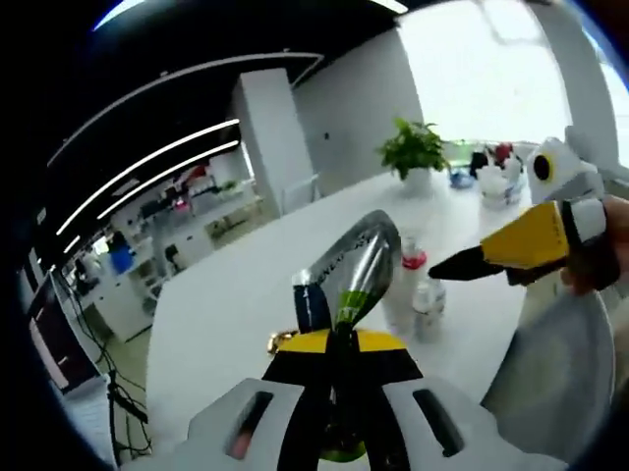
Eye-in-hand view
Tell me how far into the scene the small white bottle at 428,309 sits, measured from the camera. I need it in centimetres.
25.5
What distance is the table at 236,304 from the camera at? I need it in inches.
20.9
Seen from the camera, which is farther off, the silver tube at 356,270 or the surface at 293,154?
surface at 293,154
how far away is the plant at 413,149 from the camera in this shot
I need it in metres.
0.886
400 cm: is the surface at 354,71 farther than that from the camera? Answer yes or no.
No.
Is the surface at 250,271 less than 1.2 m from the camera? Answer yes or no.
Yes.
